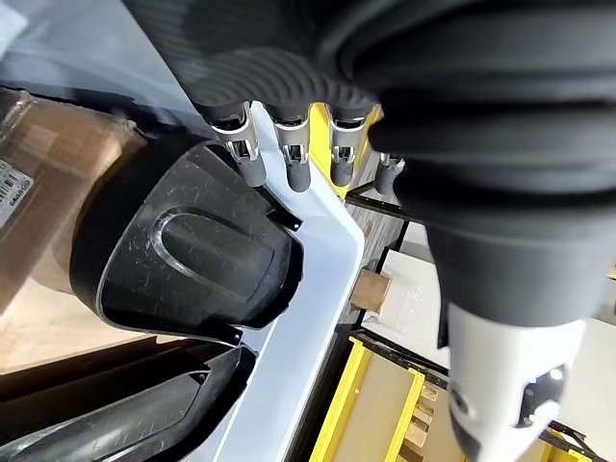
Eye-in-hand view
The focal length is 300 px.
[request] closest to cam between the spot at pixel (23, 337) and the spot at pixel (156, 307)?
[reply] the spot at pixel (23, 337)
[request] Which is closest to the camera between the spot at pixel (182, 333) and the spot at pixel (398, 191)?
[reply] the spot at pixel (398, 191)
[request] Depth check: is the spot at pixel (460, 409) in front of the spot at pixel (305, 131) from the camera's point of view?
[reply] yes
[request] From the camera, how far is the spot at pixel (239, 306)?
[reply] 0.30 m
